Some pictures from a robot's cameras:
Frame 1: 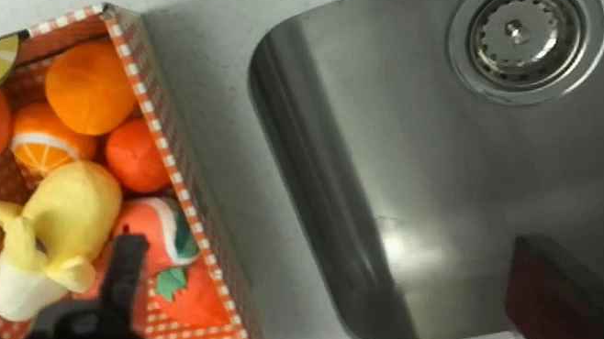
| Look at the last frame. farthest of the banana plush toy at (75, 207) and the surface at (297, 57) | the surface at (297, 57) |
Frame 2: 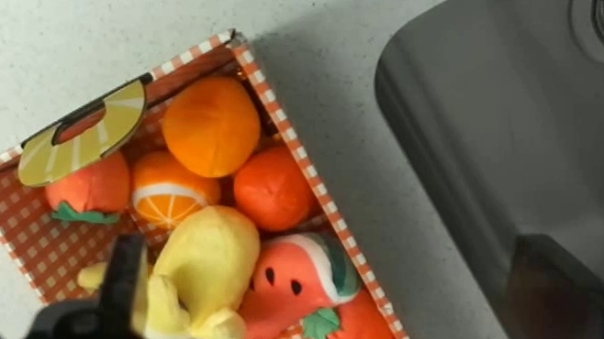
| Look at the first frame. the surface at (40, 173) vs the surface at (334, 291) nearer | the surface at (40, 173) |
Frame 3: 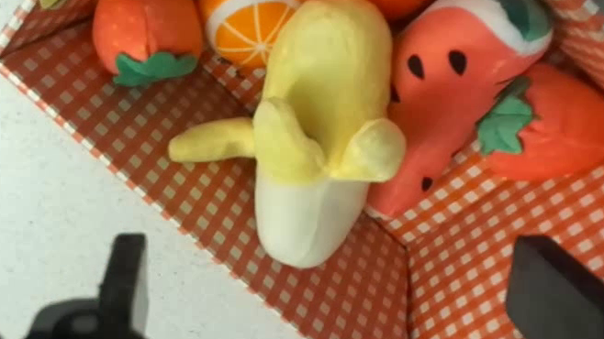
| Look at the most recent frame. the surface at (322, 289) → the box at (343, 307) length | 14 millimetres |
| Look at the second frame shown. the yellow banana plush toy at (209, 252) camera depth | 369 millimetres |
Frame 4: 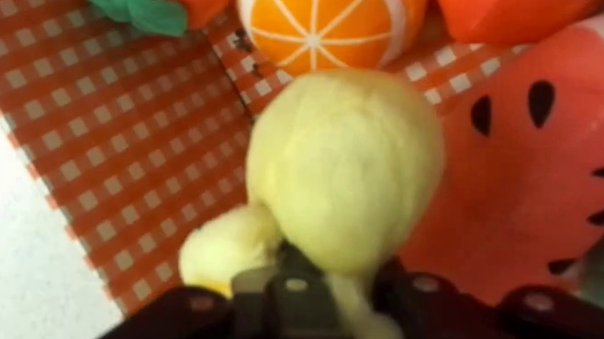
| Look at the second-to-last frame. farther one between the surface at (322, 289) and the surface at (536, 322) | the surface at (322, 289) |
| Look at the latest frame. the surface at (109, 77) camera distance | 210 millimetres |
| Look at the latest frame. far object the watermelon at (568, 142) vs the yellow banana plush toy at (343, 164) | the watermelon |
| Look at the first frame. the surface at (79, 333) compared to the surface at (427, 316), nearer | the surface at (79, 333) |
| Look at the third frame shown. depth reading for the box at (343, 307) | 337 millimetres |
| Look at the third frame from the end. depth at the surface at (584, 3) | 381 millimetres |
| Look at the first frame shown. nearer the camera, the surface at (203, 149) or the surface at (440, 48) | the surface at (203, 149) |
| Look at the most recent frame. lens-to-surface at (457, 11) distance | 193 millimetres |
